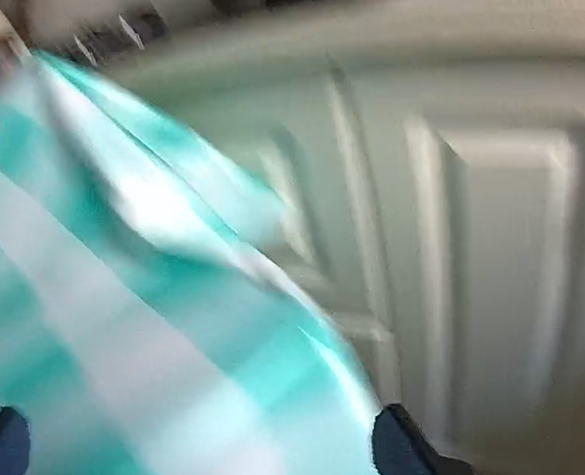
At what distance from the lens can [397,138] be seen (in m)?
0.437

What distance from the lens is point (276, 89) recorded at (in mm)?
455

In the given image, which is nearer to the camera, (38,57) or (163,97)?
(38,57)

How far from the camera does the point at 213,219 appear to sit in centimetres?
29.9

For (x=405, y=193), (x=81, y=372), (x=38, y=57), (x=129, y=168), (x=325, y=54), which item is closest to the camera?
(x=81, y=372)

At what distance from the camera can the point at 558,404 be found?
514 mm

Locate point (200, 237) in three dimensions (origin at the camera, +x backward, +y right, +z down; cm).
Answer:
(-28.4, -5.5, 0.0)

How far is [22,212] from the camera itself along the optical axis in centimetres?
35.4

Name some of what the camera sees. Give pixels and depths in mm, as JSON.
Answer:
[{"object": "teal-checked tablecloth", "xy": [84, 330], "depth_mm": 255}]

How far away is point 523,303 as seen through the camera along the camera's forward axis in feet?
1.541

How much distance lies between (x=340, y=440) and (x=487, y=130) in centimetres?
30.3

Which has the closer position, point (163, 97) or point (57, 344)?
point (57, 344)

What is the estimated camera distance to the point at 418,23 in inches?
13.62

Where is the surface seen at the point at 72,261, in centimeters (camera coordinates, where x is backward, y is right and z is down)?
(-32.5, -16.1, 1.6)

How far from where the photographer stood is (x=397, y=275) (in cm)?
52.2

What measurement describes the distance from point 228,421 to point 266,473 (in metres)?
0.036

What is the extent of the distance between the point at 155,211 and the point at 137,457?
165mm

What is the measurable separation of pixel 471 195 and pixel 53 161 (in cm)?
37.4
